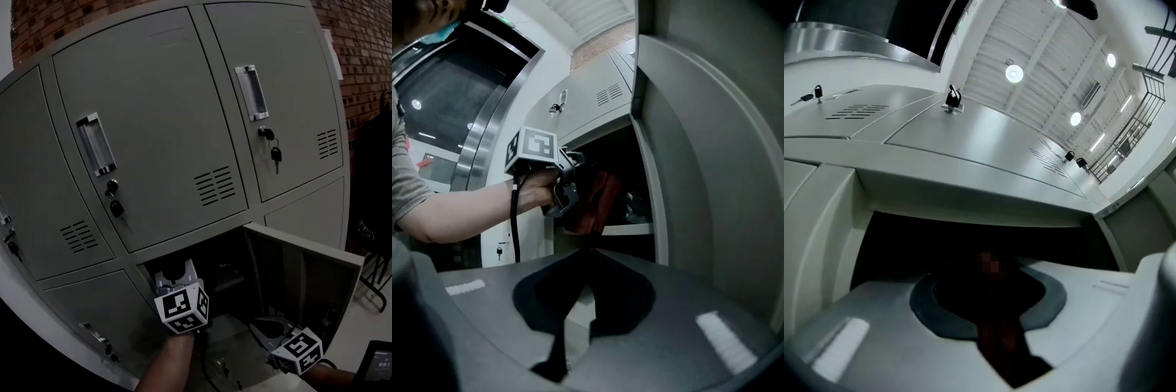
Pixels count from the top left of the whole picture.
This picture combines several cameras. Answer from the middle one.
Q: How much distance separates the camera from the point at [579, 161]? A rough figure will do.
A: 0.24 m.
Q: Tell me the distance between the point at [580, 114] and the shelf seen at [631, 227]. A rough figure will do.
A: Straight line: 0.31 m.
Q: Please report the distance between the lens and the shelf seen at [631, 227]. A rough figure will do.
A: About 0.21 m from the camera.
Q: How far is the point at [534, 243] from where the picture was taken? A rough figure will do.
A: 0.29 m from the camera.
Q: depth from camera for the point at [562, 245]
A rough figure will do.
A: Close to 0.31 m.
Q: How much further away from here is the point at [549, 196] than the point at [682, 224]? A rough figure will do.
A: It's 0.10 m farther away.
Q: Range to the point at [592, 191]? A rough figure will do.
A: 0.26 m, roughly.
